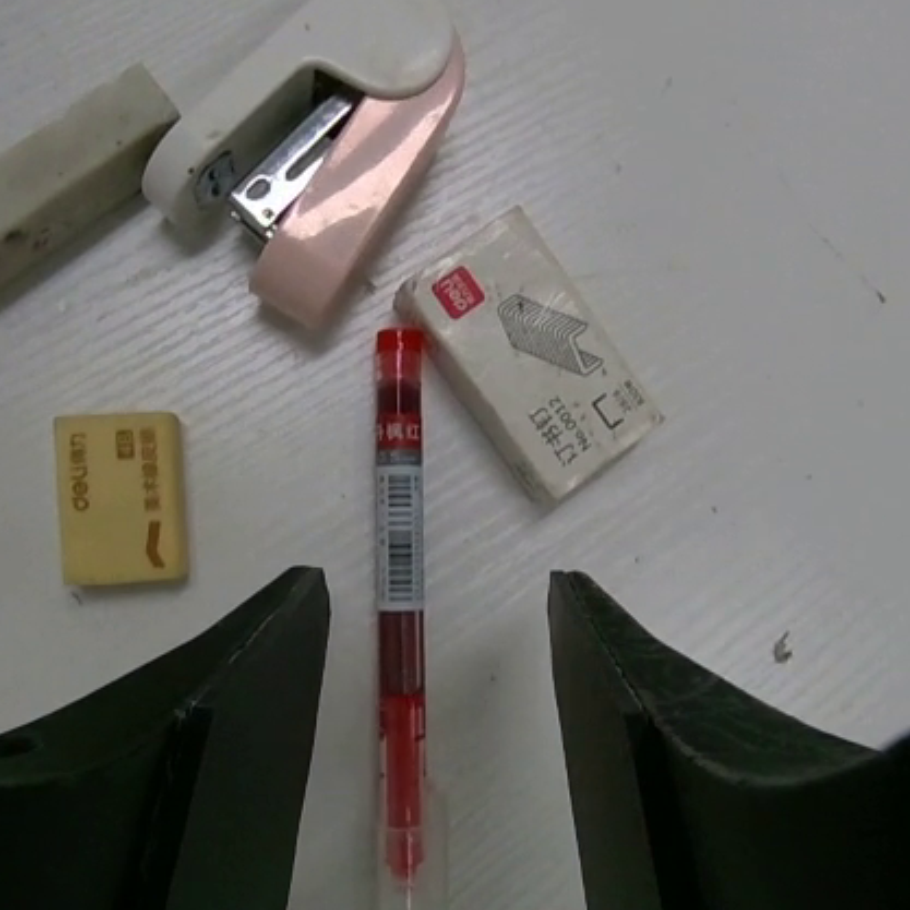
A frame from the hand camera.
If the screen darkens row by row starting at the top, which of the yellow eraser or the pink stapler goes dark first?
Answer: The pink stapler.
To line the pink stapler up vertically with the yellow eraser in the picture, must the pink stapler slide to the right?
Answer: No.
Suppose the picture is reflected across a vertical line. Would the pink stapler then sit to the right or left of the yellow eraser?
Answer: Left.
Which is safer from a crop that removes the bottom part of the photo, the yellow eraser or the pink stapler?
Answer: The pink stapler.
